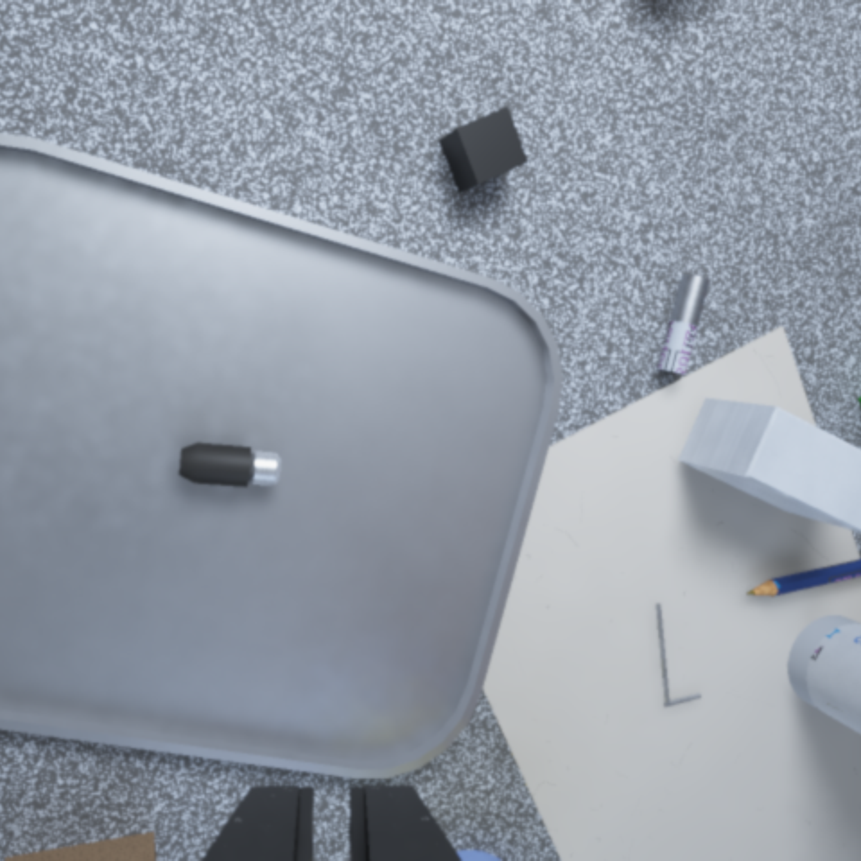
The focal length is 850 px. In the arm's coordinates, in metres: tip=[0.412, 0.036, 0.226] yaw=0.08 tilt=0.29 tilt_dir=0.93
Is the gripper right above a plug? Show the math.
Plug: at (228, 465)
Where the gripper would land: (217, 482)
Offset right in the image: about 0.004 m
Offset up in the image: about 0.011 m
Image right, in the arm's axes = (cos(yaw), sin(yaw)) = (cos(0.08), sin(0.08)) = (0.997, 0.080)
Image up, in the arm's axes = (-sin(yaw), cos(yaw)) = (-0.080, 0.997)
Move = offset right * image right + offset up * image up = 0.004 * (0.997, 0.080) + 0.011 * (-0.080, 0.997) = (0.003, 0.011) m
New position = tip + move = (0.412, 0.036) + (0.003, 0.011) = (0.415, 0.047) m
Distance to move = sqrt(0.003^2 + 0.011^2) = 0.011 m
Lined up (within 0.02 m)? 0.011 < 0.02, so yes
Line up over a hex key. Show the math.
Hex key: at (664, 666)
Where the gripper would land: (217, 482)
Offset right in the image: about 0.239 m
Offset up in the image: about -0.108 m
Image right, in the arm's axes = (cos(yaw), sin(yaw)) = (cos(0.08), sin(0.08)) = (0.997, 0.080)
Image up, in the arm's axes = (-sin(yaw), cos(yaw)) = (-0.080, 0.997)
Move = offset right * image right + offset up * image up = 0.239 * (0.997, 0.080) + (-0.108) * (-0.080, 0.997) = (0.247, -0.089) m
New position = tip + move = (0.412, 0.036) + (0.247, -0.089) = (0.659, -0.053) m
Distance to move = sqrt(0.247^2 + (-0.089)^2) = 0.263 m
Lined up before moving (within 0.02 m)? 0.263 >= 0.02, so no
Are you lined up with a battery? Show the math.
Battery: at (684, 323)
Where the gripper would land: (217, 482)
Offset right in the image: about 0.234 m
Offset up in the image: about 0.076 m
Image right, in the arm's axes = (cos(yaw), sin(yaw)) = (cos(0.08), sin(0.08)) = (0.997, 0.080)
Image up, in the arm's axes = (-sin(yaw), cos(yaw)) = (-0.080, 0.997)
Move = offset right * image right + offset up * image up = 0.234 * (0.997, 0.080) + 0.076 * (-0.080, 0.997) = (0.227, 0.094) m
New position = tip + move = (0.412, 0.036) + (0.227, 0.094) = (0.639, 0.130) m
Distance to move = sqrt(0.227^2 + 0.094^2) = 0.246 m
Lined up (within 0.02 m)? 0.246 >= 0.02, so no
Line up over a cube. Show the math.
Cube: at (483, 149)
Where the gripper would land: (217, 482)
Offset right in the image: about 0.118 m
Offset up in the image: about 0.152 m
Image right, in the arm's axes = (cos(yaw), sin(yaw)) = (cos(0.08), sin(0.08)) = (0.997, 0.080)
Image up, in the arm's axes = (-sin(yaw), cos(yaw)) = (-0.080, 0.997)
Move = offset right * image right + offset up * image up = 0.118 * (0.997, 0.080) + 0.152 * (-0.080, 0.997) = (0.105, 0.161) m
New position = tip + move = (0.412, 0.036) + (0.105, 0.161) = (0.517, 0.197) m
Distance to move = sqrt(0.105^2 + 0.161^2) = 0.192 m
Lined up before moving (within 0.02 m)? 0.192 >= 0.02, so no
